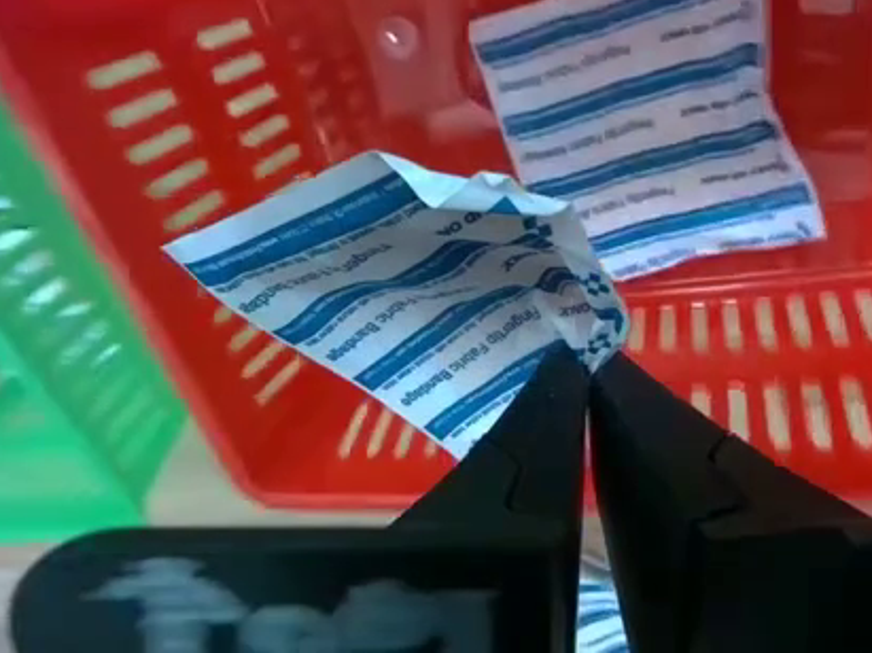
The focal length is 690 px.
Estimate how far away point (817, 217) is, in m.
0.143
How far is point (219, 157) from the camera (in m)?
0.145
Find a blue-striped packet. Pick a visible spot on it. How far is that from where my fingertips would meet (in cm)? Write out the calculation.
Where the fingertips would meet: at (600, 388), depth ≈ 10.9 cm
Blue-striped packet: at (624, 62), depth ≈ 13.5 cm
Forward = object depth − fingertip depth = 13.5 − 10.9 = 2.6 cm
Right of the fingertips ≈ 0.7 cm
Down from the fingertips ≈ -5.9 cm
Straight-line distance = √(forward² + right² + down²) = √(2.6² + 0.7² + (-5.9)²) = 6.5 cm
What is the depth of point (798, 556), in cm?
4.4
